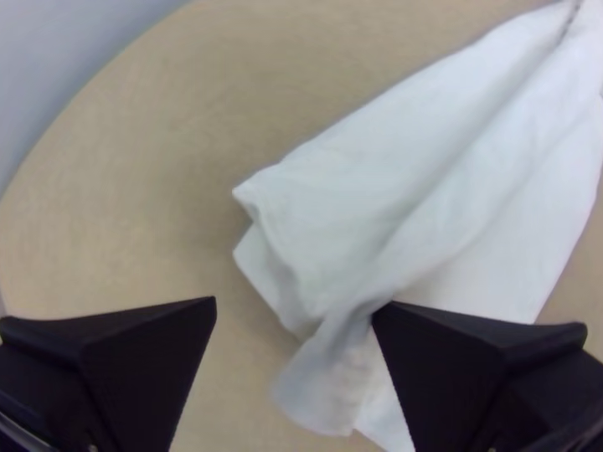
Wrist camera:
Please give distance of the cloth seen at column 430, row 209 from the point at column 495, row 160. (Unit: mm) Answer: 55 millimetres
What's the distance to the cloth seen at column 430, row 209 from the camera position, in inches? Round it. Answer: 5 inches
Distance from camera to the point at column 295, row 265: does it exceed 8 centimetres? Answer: yep
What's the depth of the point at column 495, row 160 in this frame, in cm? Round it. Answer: 13 centimetres
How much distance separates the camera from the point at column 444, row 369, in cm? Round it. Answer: 6 centimetres
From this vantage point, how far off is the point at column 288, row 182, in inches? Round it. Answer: 6 inches
